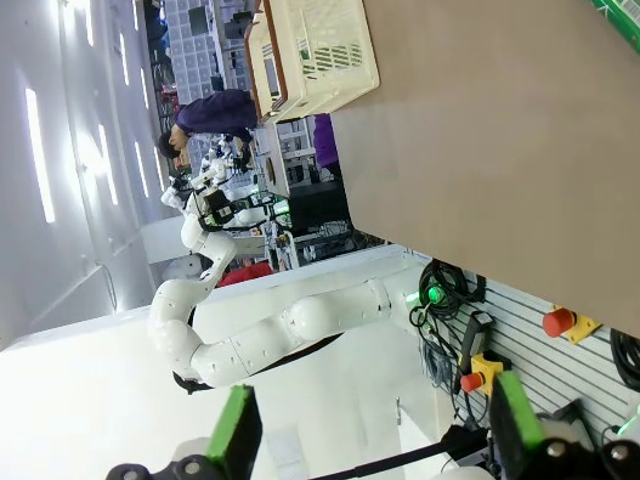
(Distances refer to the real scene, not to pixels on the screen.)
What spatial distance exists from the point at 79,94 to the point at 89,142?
557 mm

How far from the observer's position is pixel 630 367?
1.555 feet

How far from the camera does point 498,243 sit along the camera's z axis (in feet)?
1.993

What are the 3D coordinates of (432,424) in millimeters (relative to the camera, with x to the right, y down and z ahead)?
(323, 533, 1158)

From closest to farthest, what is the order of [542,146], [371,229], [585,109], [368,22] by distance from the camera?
[585,109] < [542,146] < [368,22] < [371,229]

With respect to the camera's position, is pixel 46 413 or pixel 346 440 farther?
pixel 346 440

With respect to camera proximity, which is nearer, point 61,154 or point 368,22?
point 368,22

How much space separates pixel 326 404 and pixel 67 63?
388.8 cm

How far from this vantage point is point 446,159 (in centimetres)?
69.6

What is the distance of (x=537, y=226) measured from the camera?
51.4 cm

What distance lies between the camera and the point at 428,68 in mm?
671

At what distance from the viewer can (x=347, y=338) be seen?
2.155 m

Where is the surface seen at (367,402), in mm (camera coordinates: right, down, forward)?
(251, 879, 2247)

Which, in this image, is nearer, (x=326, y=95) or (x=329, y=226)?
(x=326, y=95)

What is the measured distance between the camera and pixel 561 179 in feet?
1.490

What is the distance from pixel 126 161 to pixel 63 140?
2.757m

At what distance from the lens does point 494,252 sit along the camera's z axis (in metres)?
0.621

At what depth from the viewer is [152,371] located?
1951 millimetres

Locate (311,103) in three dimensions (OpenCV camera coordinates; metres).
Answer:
(-0.021, -0.302, 0.942)

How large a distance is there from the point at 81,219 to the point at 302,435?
116.64 inches

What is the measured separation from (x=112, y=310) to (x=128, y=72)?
400.1 cm

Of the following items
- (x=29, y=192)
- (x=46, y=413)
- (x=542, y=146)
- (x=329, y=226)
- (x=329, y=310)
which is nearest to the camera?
(x=542, y=146)

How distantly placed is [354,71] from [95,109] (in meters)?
4.777
